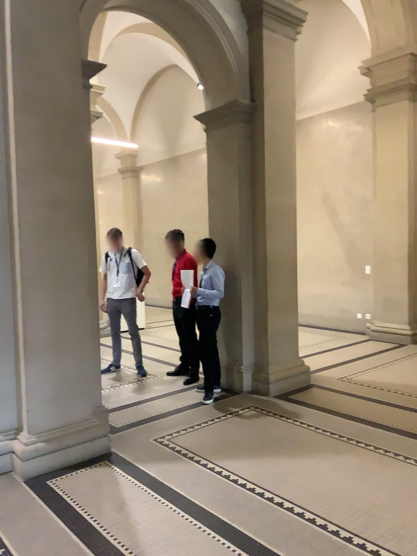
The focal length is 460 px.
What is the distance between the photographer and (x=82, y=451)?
353cm

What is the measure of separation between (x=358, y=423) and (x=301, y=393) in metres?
0.92

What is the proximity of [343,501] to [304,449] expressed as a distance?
0.75 metres

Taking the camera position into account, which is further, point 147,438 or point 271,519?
point 147,438

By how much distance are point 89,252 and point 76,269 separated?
0.19 m

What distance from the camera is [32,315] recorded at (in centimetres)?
343

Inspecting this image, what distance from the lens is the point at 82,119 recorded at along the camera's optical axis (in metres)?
3.61

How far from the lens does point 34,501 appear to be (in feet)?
9.63

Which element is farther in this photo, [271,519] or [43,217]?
[43,217]

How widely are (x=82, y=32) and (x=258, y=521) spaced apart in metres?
3.64

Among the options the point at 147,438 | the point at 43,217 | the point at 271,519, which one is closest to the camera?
the point at 271,519

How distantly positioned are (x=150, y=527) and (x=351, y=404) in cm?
252

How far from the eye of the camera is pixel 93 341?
3732 mm

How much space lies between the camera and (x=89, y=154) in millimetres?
3695

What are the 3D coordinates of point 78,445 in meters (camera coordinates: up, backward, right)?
(-1.33, -3.53, -0.99)

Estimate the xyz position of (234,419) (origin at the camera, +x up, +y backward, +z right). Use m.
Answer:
(-1.36, -4.27, 0.25)

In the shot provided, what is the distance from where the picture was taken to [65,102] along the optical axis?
138 inches

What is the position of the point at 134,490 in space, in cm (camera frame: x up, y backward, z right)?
(-144, -303, -48)

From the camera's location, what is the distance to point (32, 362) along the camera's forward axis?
3.43 metres

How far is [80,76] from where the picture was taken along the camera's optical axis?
3.60 metres

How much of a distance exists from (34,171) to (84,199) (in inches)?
17.2

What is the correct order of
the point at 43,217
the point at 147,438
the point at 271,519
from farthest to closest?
the point at 147,438
the point at 43,217
the point at 271,519
